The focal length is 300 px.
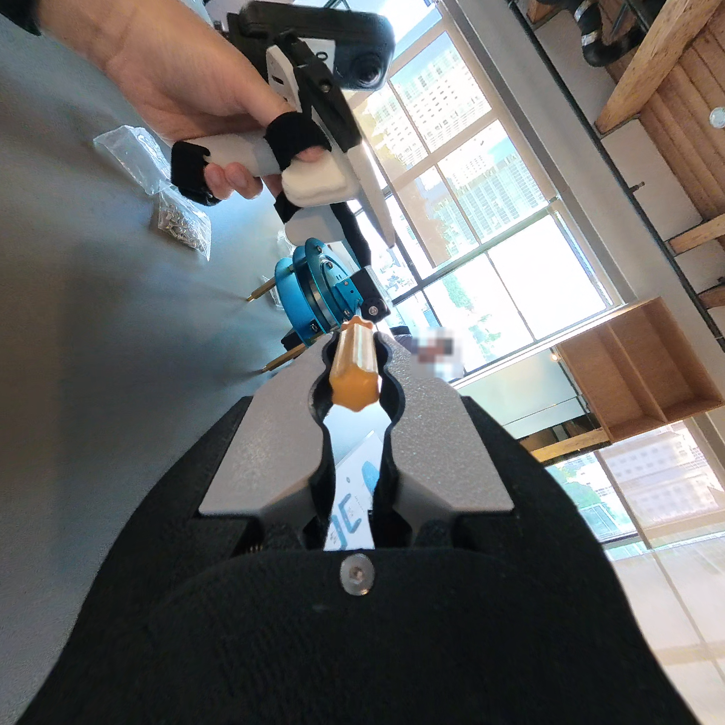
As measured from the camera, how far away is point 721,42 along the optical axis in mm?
1872

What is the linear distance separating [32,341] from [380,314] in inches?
7.14

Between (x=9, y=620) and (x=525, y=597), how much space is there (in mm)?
130

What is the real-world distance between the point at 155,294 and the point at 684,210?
12.888 ft

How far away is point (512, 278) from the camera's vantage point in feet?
10.817

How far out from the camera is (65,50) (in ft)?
0.692

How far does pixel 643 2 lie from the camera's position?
207.9 centimetres

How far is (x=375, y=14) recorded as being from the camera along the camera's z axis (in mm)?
227

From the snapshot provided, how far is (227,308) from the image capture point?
23.1cm

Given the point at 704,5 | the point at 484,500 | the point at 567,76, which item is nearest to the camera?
the point at 484,500

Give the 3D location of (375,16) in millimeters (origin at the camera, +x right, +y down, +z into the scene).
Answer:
(10, -258, 227)

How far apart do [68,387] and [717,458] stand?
13.459 ft

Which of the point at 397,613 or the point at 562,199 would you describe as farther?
the point at 562,199

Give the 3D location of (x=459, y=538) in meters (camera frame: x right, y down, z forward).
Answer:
(0.020, 0.036, 0.063)

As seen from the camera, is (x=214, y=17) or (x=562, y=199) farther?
(x=214, y=17)

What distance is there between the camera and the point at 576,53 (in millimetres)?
2743

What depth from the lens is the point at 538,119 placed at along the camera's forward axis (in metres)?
2.896

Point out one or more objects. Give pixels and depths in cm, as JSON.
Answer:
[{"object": "assembly", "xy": [309, 294], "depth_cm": 20.3}, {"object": "yellow screwdriver handle", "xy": [353, 372], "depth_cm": 9.6}]
